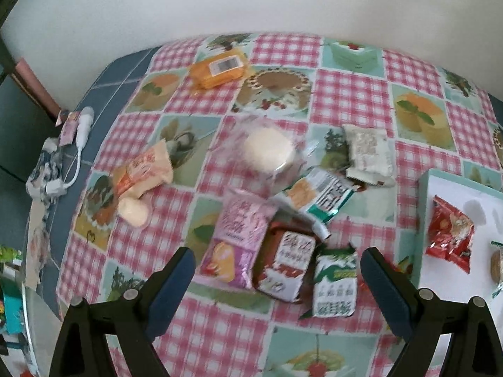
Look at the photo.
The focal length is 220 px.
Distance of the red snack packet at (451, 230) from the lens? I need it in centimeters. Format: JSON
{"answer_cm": 17.6}
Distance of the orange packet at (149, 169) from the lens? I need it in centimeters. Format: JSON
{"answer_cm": 23.3}
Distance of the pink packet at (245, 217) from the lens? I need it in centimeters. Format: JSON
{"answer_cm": 20.4}
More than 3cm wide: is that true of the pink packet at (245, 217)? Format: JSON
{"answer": true}
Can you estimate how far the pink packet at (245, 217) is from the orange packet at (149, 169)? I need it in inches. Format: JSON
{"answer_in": 5.5}
